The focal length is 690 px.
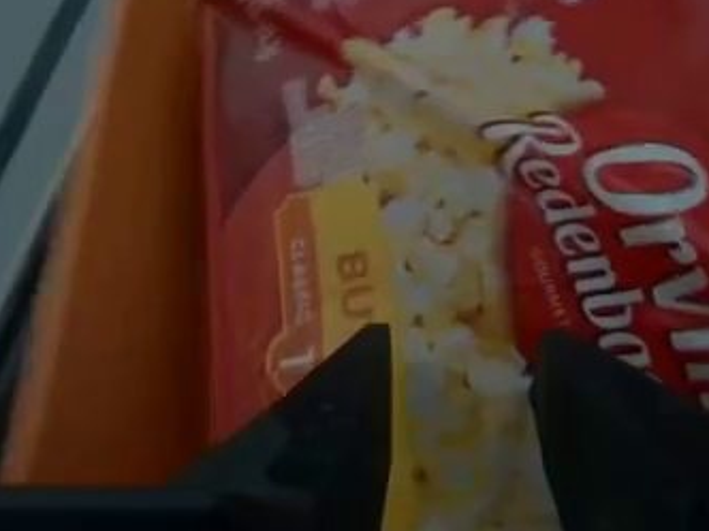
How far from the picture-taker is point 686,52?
0.363 ft

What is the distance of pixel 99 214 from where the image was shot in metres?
0.13

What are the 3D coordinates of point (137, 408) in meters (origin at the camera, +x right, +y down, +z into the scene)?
(-0.040, 0.027, 0.135)

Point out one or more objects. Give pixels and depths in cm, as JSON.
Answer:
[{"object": "topmost red bag", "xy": [577, 256], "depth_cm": 10.8}]

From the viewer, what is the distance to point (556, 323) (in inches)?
4.21

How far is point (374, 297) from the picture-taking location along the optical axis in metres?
0.12

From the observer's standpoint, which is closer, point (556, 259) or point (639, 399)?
point (639, 399)

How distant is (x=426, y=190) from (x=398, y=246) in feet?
0.04

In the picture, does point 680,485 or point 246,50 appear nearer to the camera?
point 680,485

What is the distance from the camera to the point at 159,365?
0.463ft

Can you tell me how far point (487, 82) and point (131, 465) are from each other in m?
0.10

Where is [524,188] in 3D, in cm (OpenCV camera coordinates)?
(2.8, -1.3, 11.2)

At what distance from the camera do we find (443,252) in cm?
11.5

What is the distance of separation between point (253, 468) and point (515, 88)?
0.266 ft

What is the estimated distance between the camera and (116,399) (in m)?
0.13

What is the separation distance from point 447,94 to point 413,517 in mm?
70

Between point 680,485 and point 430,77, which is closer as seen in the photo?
point 680,485

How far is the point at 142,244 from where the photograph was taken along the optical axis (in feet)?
0.45
